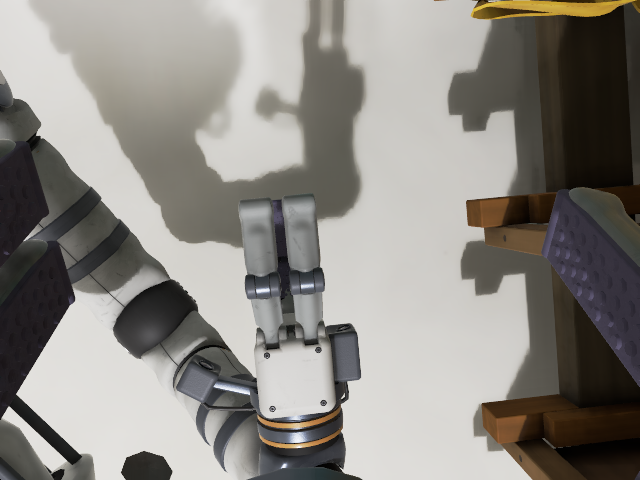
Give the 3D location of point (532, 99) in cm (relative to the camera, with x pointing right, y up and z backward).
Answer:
(31.2, 20.6, -79.2)

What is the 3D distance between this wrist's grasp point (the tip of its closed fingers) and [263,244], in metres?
0.187

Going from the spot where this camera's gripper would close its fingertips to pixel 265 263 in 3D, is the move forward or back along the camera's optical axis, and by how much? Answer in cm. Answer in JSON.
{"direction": "forward", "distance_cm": 18.4}

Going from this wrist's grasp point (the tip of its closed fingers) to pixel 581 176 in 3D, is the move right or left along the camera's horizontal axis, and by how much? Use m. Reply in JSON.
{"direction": "right", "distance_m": 0.262}

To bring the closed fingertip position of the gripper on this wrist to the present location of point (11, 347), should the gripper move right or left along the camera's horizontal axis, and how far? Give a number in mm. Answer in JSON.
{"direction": "left", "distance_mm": 61}

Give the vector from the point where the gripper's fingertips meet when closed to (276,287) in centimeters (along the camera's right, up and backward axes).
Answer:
(-2.1, -3.2, -18.1)

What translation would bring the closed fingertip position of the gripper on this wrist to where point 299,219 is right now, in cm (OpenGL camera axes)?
(-0.8, 0.8, -18.7)

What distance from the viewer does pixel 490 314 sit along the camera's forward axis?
80.9cm

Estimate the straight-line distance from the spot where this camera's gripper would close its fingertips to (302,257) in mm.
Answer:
185

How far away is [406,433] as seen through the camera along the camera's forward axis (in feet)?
2.665

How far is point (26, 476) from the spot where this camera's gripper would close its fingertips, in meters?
0.234

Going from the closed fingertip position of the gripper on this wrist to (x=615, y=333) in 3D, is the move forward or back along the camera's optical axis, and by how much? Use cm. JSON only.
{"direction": "back", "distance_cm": 2.5}

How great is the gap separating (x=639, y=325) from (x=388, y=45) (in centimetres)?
73.8

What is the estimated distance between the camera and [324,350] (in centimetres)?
35.8

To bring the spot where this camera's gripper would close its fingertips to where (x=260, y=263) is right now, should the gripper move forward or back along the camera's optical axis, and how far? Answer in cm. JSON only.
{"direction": "forward", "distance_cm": 18.3}

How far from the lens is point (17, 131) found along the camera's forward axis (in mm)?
463

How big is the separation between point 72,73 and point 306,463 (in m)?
0.630

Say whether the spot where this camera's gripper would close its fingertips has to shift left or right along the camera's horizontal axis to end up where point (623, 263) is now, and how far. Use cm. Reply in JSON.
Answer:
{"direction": "right", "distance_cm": 6.2}

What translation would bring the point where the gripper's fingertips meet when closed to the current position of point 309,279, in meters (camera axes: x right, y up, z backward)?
(-0.002, -0.027, -0.182)

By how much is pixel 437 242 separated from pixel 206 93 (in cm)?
39.6
